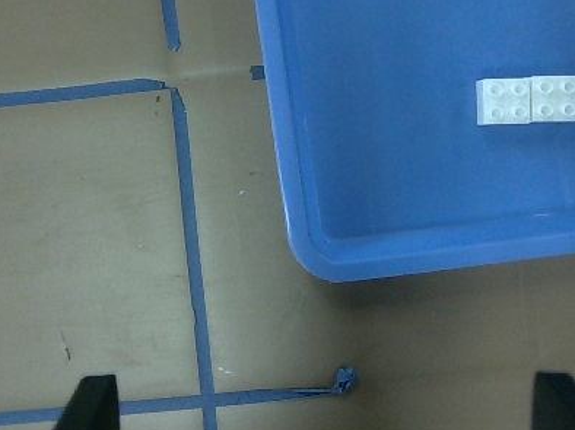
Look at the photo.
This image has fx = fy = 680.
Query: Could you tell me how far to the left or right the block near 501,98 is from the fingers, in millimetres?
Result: 142 mm to the right.
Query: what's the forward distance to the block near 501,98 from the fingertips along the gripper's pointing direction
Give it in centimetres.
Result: 32.3 cm.
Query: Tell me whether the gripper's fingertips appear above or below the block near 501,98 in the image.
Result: Below.
